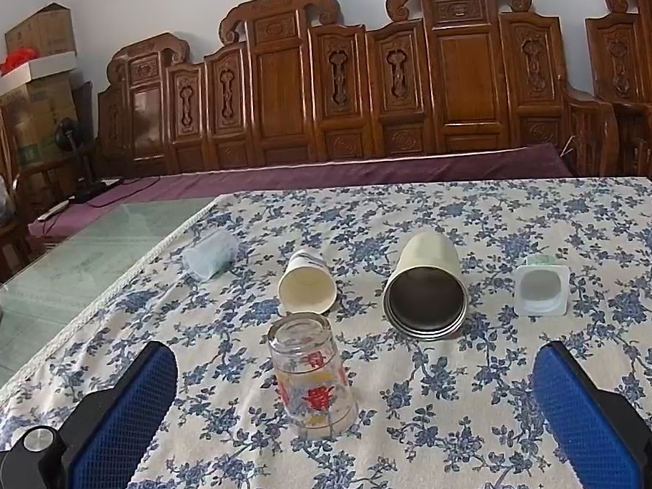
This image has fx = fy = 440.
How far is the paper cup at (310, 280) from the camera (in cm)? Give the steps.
Real size ≈ 6.6 cm
Endpoints: (280, 280), (333, 281)
Size in the image = √((333 − 280)² + (281 − 280)²) = 53 px
Distance = focal length × real size / size in the image = 440 × 6.6 / 53 = 54.8 cm
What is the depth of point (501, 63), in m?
1.40
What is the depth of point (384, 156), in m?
1.59
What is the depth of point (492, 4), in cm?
136.2
